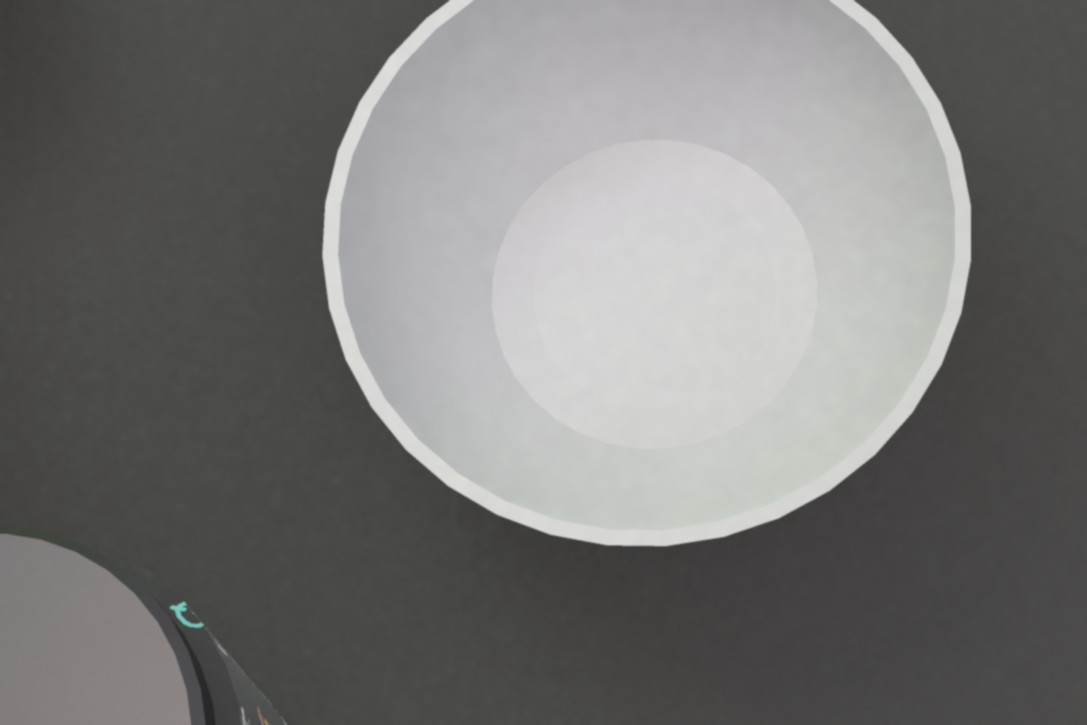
**Question:** Compute the depth of the spot at (47,649) in camera coordinates.
**Answer:** From where the picture was taken, the spot at (47,649) is about 52.0 centimeters away.

**Question:** How long would a straight line from the spot at (914,596) to the bowl at (646,255) be?
**Answer:** Straight-line distance, the spot at (914,596) to the bowl at (646,255): 8.9 centimeters.

**Question:** Judge whether the bowl at (646,255) lies more than 90 centimeters away from the camera. Answer yes or no.
**Answer:** no

**Question:** If I'm looking through this camera, how far away is the spot at (291,592)?
**Answer:** Seen from the camera, the spot at (291,592) lies at a depth of 64.2 centimeters.

**Question:** Estimate the distance from the camera to the spot at (643,60).
**Answer:** Looking through the camera, the spot at (643,60) is about 65.2 centimeters away.

**Question:** Give me the range from the camera to the spot at (914,596).
**Answer:** The spot at (914,596) has a depth from the camera of 63.2 centimeters.

**Question:** what is distance between the spot at (643,60) and the spot at (118,20)
**Answer:** A straight line from the spot at (643,60) to the spot at (118,20) would be 11.6 centimeters long.

